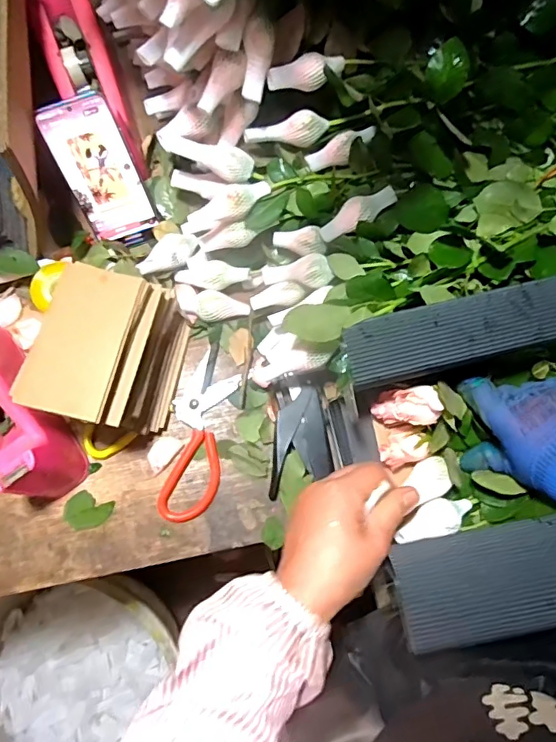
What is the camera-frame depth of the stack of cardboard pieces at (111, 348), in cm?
51.5
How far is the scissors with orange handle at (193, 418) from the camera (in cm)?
55.8
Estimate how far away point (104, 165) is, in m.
0.537
